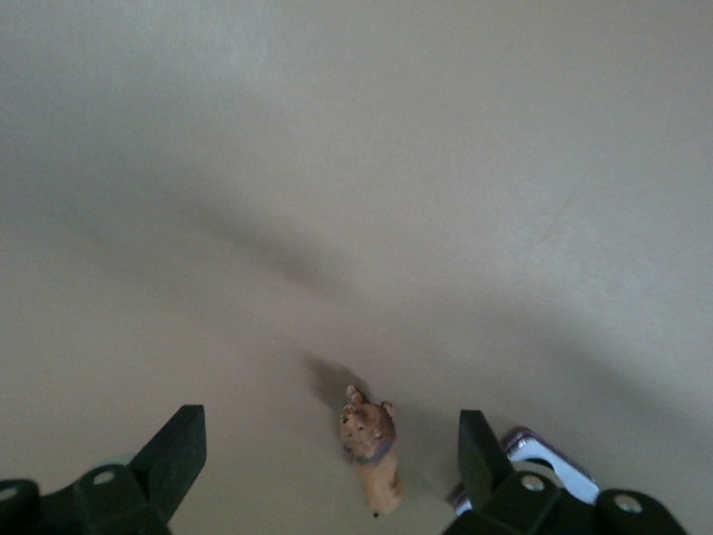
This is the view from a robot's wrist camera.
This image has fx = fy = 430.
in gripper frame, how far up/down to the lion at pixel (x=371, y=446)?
Move 2.1 in down.
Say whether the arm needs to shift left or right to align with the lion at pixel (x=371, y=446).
Easy: right.
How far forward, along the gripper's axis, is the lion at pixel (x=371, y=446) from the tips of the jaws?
The lion at pixel (x=371, y=446) is 3.8 in ahead.
